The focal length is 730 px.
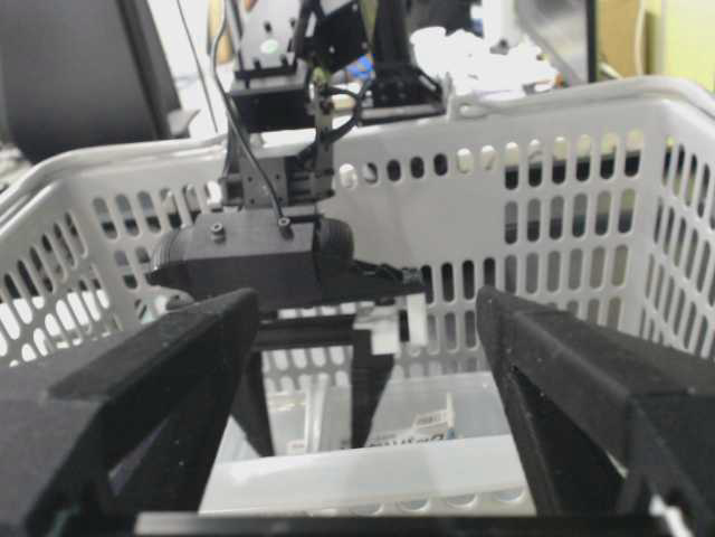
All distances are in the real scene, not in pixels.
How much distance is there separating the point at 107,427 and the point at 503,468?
0.17m

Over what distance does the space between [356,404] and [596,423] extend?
0.932ft

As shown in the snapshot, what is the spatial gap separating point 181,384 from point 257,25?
0.32m

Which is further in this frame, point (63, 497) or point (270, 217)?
point (270, 217)

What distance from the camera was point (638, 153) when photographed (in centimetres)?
44.8

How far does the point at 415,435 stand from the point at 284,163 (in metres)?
0.20

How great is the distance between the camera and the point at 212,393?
131 mm

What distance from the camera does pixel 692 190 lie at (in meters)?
0.41

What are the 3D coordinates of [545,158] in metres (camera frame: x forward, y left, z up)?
(0.452, -0.120, 0.075)

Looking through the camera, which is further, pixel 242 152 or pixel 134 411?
pixel 242 152

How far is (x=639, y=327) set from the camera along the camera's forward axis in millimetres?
486

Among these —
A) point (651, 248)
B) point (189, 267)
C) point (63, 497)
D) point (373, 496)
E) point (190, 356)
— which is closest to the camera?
point (63, 497)

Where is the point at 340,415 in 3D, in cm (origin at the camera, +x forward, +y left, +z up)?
(48.2, 0.9, -9.1)

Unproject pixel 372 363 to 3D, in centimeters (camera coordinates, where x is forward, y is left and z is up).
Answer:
(36.6, -1.0, -4.2)

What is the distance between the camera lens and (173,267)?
32.8cm

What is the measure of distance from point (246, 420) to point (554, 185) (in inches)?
9.37

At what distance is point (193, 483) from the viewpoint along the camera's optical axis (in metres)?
0.12

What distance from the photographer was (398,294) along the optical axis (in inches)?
13.96

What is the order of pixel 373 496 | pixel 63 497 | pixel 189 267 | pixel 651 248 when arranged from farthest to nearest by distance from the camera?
pixel 651 248, pixel 189 267, pixel 373 496, pixel 63 497

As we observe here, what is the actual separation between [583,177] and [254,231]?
23.5 cm

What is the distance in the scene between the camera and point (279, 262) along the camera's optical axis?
32.2cm

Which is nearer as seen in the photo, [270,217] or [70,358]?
[70,358]

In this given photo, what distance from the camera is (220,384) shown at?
133 mm
